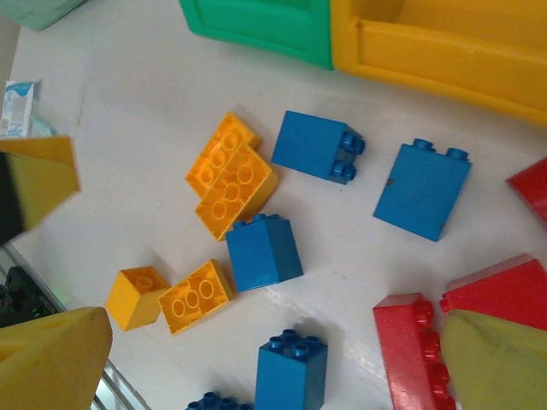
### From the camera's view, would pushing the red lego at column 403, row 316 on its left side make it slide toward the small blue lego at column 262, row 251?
no

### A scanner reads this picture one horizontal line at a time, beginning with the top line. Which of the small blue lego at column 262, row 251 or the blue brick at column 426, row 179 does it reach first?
the blue brick

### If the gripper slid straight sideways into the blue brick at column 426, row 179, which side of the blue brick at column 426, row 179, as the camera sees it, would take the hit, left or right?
left

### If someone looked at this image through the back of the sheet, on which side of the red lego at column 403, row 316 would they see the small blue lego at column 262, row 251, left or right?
right

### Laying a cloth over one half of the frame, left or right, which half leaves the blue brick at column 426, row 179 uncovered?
left

